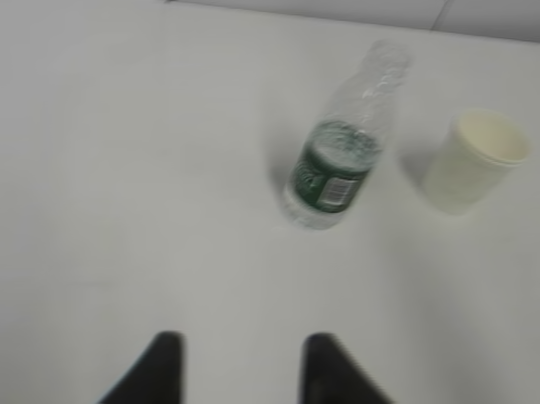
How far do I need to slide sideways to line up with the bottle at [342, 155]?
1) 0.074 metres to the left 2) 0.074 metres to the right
2
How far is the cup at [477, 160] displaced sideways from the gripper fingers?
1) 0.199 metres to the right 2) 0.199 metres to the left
1
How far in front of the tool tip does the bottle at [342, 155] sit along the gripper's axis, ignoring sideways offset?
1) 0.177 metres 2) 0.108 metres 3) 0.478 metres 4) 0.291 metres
4
